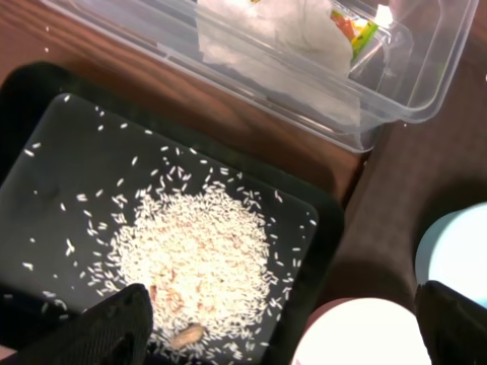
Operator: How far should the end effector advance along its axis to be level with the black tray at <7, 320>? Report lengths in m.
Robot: 0.102 meters from the fingertips.
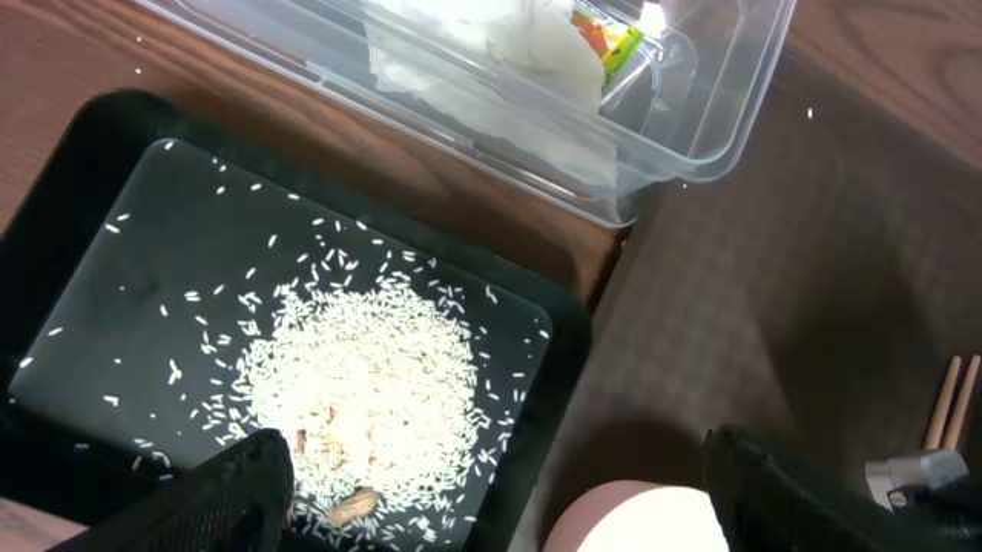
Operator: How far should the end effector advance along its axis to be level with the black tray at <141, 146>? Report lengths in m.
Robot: 0.198 meters from the fingertips.
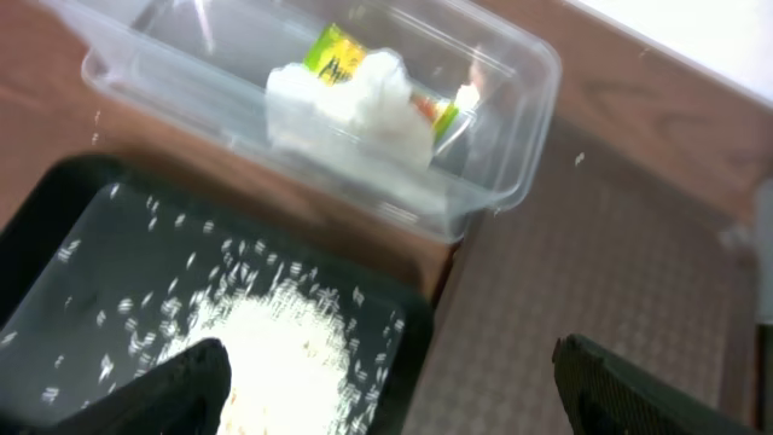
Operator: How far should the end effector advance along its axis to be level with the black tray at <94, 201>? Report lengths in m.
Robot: 0.186 meters from the fingertips.
